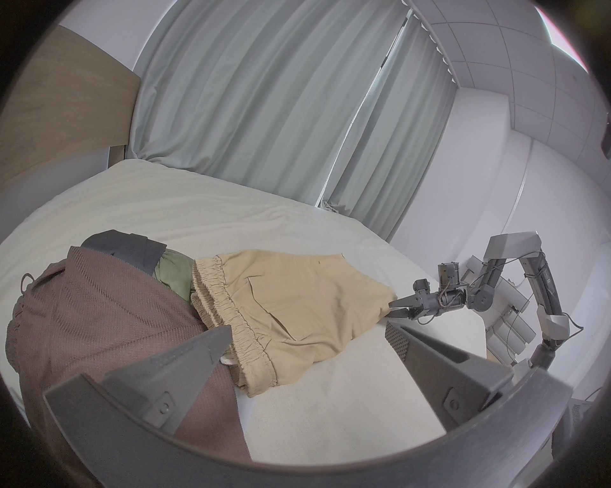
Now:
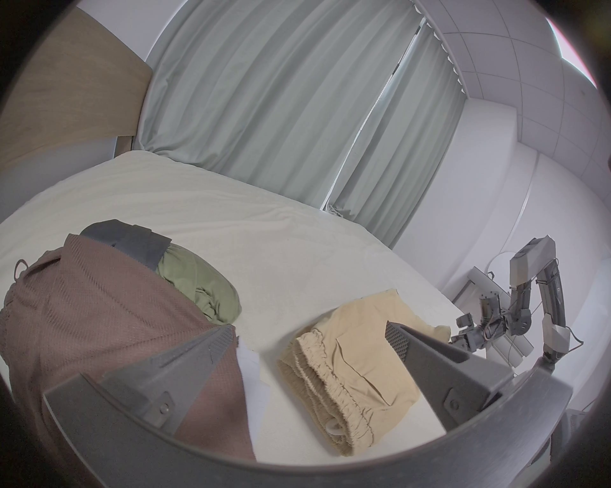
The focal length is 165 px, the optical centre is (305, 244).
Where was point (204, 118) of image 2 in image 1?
[194, 123]
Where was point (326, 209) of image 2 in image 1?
[320, 205]
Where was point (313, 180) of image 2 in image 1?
[306, 178]
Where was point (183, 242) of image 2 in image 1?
[177, 247]
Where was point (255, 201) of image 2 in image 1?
[248, 202]
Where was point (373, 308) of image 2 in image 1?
[366, 301]
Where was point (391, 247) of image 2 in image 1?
[389, 240]
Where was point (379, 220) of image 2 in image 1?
[375, 213]
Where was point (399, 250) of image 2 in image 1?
[396, 242]
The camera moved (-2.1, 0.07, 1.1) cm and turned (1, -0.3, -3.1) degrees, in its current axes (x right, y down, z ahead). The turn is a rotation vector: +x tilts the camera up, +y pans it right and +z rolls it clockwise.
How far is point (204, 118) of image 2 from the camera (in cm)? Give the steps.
Same point in image 1: (194, 123)
Lens distortion: too large to triangulate
Depth by eye ~ 70.2 cm
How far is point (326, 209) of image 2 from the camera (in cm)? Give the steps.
Same point in image 1: (320, 205)
Lens distortion: small
With the camera's turn undone = (320, 205) rotated by (-1, 0.3, 3.1) degrees = (323, 209)
Shift in x = 323 - 326 = -3 px, too small to triangulate
Depth by eye ~ 145.0 cm
